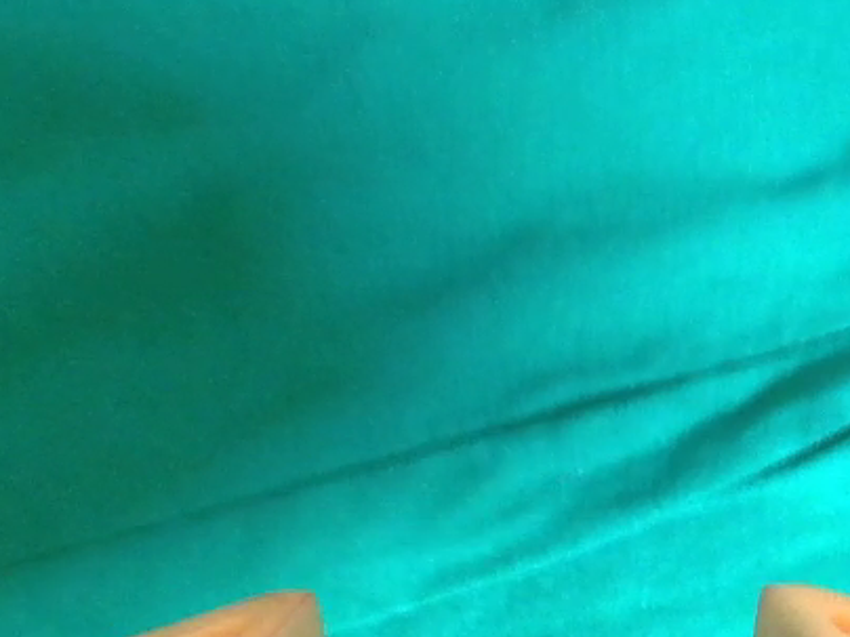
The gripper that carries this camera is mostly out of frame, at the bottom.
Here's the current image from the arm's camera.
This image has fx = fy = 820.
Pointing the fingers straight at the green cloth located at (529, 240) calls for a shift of zero centimetres left and two centimetres up.
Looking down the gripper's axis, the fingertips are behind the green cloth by eight centimetres.
